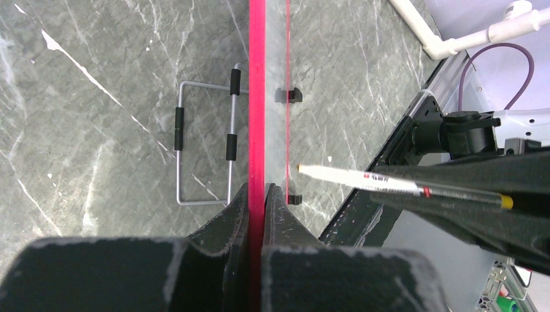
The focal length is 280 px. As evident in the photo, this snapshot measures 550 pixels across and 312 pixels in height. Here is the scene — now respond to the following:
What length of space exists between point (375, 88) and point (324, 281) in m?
0.54

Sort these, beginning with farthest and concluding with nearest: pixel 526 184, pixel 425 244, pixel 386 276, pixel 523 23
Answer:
pixel 425 244, pixel 523 23, pixel 526 184, pixel 386 276

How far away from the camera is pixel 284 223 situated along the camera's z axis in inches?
3.67

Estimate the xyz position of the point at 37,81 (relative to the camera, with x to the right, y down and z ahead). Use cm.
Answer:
(-24.0, -7.7, 28.0)

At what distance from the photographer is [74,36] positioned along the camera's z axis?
11.63 inches

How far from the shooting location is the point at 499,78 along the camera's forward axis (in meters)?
0.67

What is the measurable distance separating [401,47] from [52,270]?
63.6cm

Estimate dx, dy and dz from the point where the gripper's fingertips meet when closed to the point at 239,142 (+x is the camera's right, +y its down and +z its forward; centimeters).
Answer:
(-4.2, -3.8, 23.7)

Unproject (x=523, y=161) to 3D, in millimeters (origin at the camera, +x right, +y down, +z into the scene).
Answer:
(120, 2, 133)

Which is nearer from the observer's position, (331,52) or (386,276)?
(386,276)

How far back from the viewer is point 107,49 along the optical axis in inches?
12.20

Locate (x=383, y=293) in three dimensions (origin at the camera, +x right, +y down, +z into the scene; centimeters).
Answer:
(1.3, 1.6, 3.3)

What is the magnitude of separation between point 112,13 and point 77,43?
51mm

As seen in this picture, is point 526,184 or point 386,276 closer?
point 386,276

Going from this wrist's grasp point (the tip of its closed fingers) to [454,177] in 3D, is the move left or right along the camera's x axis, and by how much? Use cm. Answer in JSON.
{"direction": "right", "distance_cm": 10.2}

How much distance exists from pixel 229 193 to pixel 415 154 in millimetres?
387

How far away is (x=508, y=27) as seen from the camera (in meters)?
0.46

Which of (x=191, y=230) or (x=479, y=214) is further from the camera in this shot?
(x=191, y=230)

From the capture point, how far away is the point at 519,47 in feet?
1.98

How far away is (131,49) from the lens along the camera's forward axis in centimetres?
32.2

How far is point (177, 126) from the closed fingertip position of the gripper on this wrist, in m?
0.23

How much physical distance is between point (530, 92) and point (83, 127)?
0.89 m

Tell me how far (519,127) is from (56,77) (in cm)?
59.0

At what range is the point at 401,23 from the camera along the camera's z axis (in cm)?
55.7

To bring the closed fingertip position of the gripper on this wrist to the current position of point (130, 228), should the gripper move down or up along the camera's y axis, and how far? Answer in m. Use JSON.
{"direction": "down", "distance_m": 0.063}

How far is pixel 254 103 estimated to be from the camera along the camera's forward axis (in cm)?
10.3

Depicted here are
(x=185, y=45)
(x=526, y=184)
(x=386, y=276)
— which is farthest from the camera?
(x=185, y=45)
